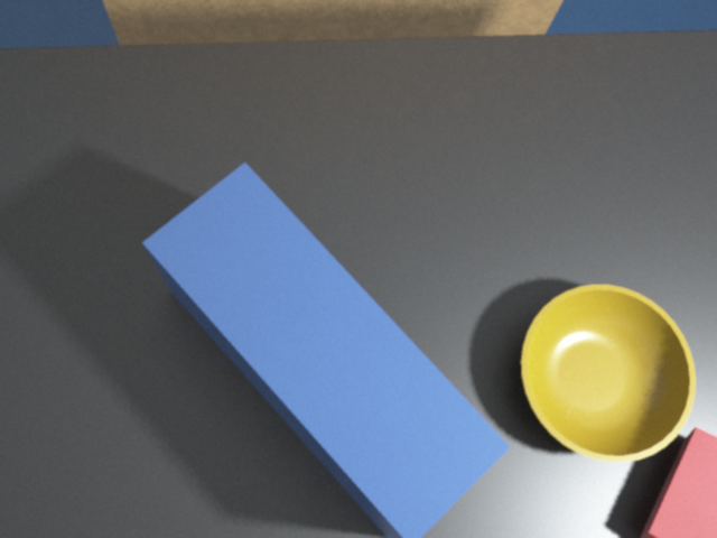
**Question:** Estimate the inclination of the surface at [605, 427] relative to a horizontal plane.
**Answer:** 33°

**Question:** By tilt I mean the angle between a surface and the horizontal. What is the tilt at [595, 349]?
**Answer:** 0°

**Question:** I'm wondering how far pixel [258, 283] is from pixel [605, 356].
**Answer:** 209 millimeters

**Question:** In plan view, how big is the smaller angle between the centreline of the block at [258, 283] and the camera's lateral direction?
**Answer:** 47°

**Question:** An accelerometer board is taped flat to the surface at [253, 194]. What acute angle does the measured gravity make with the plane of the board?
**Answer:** 90°

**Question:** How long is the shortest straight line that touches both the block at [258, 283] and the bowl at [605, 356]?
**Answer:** 36 millimeters

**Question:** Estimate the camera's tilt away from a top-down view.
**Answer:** 17°

